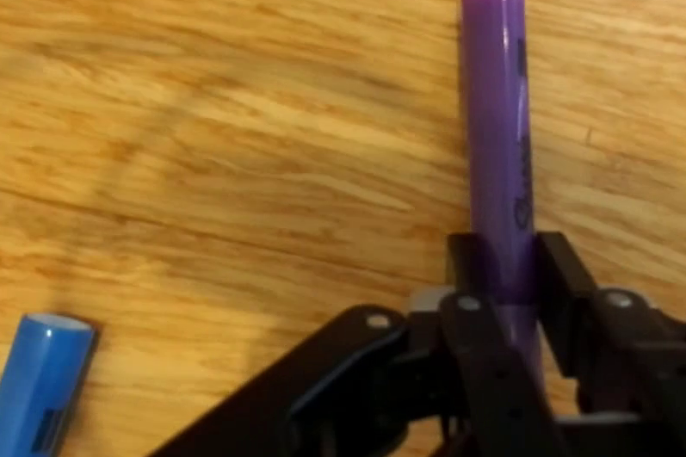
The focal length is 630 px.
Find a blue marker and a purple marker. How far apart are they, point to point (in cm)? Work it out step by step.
Blue marker: at (22, 423), depth ≈ 16.3 cm
Purple marker: at (498, 131), depth ≈ 17.3 cm
Difference in the image plane ≈ 14.6 cm
Depth difference = 17.3 − 16.3 = 1.0 cm
Distance = √(difference in the image plane² + depth difference²) = √(14.6² + 1.0²) = 14.6 cm
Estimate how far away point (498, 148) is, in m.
0.172
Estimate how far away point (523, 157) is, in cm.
17.4
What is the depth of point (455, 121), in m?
0.193
